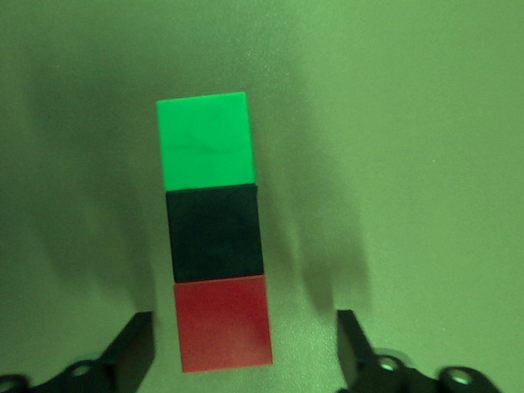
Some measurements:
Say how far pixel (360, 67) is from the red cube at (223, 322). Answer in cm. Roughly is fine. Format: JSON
{"result_cm": 13}
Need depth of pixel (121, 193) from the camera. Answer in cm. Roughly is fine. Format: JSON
{"result_cm": 17}
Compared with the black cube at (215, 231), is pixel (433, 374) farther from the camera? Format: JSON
{"result": true}
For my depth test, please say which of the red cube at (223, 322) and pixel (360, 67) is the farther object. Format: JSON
{"result": "pixel (360, 67)"}
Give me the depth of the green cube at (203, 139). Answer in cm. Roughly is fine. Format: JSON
{"result_cm": 13}
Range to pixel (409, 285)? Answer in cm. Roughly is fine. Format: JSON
{"result_cm": 17}
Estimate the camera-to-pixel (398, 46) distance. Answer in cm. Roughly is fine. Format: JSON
{"result_cm": 17}
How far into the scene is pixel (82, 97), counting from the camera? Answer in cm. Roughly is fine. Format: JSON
{"result_cm": 17}
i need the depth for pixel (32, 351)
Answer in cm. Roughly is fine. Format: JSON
{"result_cm": 16}
